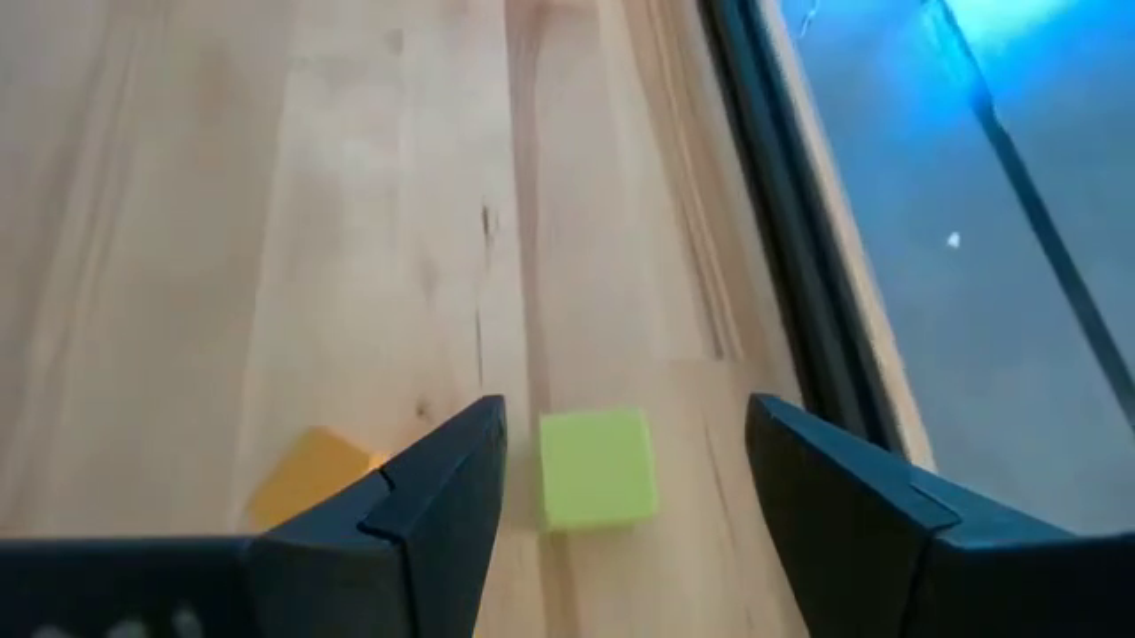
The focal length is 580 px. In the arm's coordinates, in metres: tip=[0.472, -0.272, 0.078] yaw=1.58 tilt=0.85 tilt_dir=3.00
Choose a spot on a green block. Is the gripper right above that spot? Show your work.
Green block: pixel (596, 458)
Spot straight below the gripper: (586, 476)
Offset right in the image ≈ 0.002 m
Offset up in the image ≈ 0.005 m
Image right, in the arm's axes = (cos(yaw), sin(yaw)) = (cos(1.58), sin(1.58)) = (-0.009, 1.000)
Image up, in the arm's axes = (-sin(yaw), cos(yaw)) = (-1.000, -0.009)
Move = offset right × image right + offset up × image up = 0.002 × (-0.009, 1.000) + 0.005 × (-1.000, -0.009) = (-0.005, 0.002) m
Target = tip + move = (0.472, -0.272) + (-0.005, 0.002) = (0.467, -0.270) m
Length of the move = √((-0.005)² + 0.002²) = 0.005 m
Lined up (within 0.02 m)? 0.005 < 0.02, so yes
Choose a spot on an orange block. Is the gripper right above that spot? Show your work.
Orange block: pixel (325, 463)
Spot straight below the gripper: (586, 476)
Offset right in the image ≈ -0.071 m
Offset up in the image ≈ 0.004 m
Image right, in the arm's axes = (cos(yaw), sin(yaw)) = (cos(1.58), sin(1.58)) = (-0.009, 1.000)
Image up, in the arm's axes = (-sin(yaw), cos(yaw)) = (-1.000, -0.009)
Move = offset right × image right + offset up × image up = -0.071 × (-0.009, 1.000) + 0.004 × (-1.000, -0.009) = (-0.003, -0.071) m
Target = tip + move = (0.472, -0.272) + (-0.003, -0.071) = (0.469, -0.343) m
Length of the move = √((-0.003)² + (-0.071)²) = 0.071 m
Lined up (within 0.02 m)? 0.071 ≥ 0.02, so no
